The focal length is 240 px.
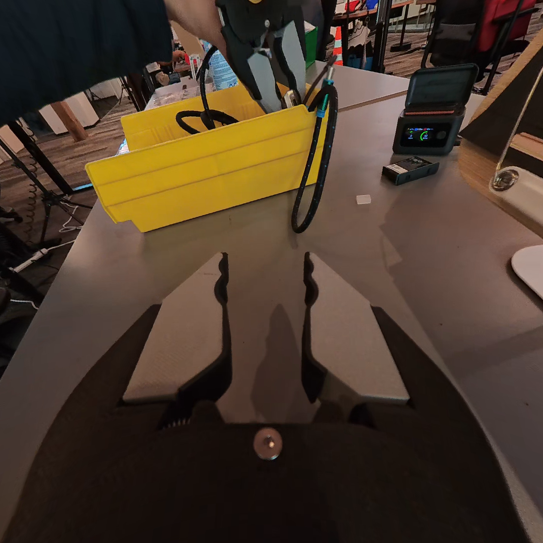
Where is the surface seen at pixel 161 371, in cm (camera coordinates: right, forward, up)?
(-3.1, 6.7, -2.8)

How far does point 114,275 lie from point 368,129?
0.488 meters

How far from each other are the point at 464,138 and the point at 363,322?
0.184 m

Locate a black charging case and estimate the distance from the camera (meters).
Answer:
(425, 134), 0.340 meters

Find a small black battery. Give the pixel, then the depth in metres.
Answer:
[410,168], 0.318 metres

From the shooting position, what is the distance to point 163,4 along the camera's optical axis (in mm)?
252

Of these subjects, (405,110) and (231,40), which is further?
(405,110)

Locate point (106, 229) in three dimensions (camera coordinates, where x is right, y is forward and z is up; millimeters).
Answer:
(-249, 362, 61)

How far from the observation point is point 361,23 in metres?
3.684

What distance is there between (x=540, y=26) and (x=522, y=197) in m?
3.233

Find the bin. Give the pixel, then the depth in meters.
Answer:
(213, 176), 0.303 meters

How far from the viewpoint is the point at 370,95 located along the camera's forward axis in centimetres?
59.5

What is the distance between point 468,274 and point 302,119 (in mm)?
230

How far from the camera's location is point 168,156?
0.889 feet

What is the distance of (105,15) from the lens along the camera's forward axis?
0.237 meters

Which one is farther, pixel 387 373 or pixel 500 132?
pixel 500 132

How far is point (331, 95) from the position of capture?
223 mm

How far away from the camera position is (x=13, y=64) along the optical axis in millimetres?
227

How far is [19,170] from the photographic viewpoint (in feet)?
11.214

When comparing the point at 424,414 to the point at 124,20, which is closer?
the point at 424,414
